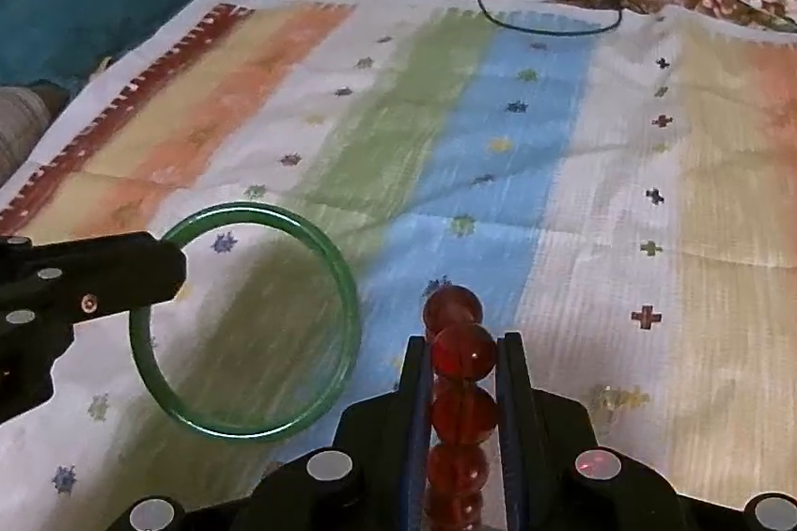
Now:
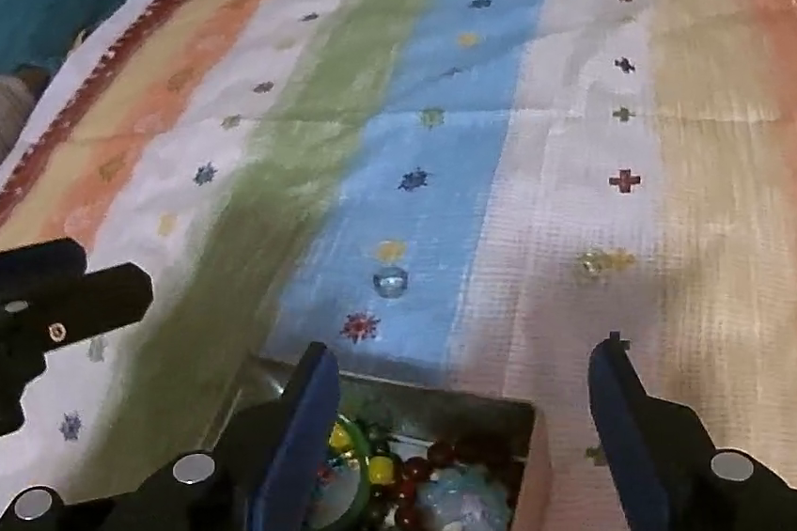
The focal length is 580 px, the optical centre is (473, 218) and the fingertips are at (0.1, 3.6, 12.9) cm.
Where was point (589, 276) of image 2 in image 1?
[605, 410]
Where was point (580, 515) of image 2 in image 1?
out of view
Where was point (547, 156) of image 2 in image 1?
[573, 284]
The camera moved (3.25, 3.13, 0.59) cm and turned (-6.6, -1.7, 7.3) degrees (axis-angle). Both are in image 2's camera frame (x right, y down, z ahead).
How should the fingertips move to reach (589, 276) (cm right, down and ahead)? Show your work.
In image 1: (605, 410)
Lens distortion: too large to triangulate
Estimated depth ≈ 31.8 cm
Right of the camera = (x - centre x) · depth / focal length = (589 - 473) · 31.8 / 580 = 6.4 cm
Down from the camera = (y - centre y) · depth / focal length = (276 - 218) · 31.8 / 580 = 3.2 cm
Offset = (right, down, depth) - fingertips = (6.4, 3.2, 31.8) - (0.1, 3.6, 12.9) = (6.3, -0.4, 18.9) cm
Would closing now pinch that exact spot? no
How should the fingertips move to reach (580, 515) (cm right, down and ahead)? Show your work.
In image 1: out of view, so can't triangulate
Estimated depth ≈ 23.3 cm
Right of the camera ≈ 4.8 cm
Down from the camera ≈ 13.4 cm
Offset = (right, down, depth) - fingertips = (4.8, 13.4, 23.3) - (0.1, 3.6, 12.9) = (4.7, 9.8, 10.4) cm
Would closing now pinch that exact spot? no
